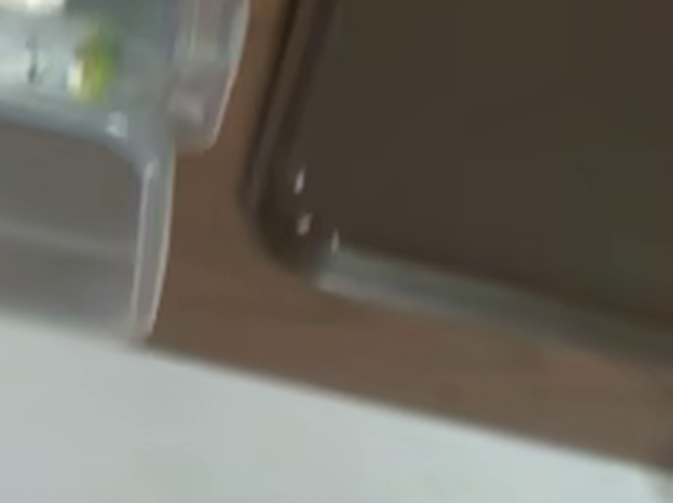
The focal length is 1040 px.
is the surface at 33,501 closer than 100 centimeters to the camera yes
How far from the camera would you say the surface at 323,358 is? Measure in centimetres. 58.5
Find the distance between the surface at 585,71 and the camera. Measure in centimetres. 36.2
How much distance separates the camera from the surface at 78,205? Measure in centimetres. 36.8
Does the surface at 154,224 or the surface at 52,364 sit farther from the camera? surface at 52,364
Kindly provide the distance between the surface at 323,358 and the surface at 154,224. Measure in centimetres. 28.0
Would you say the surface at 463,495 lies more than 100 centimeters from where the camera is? no
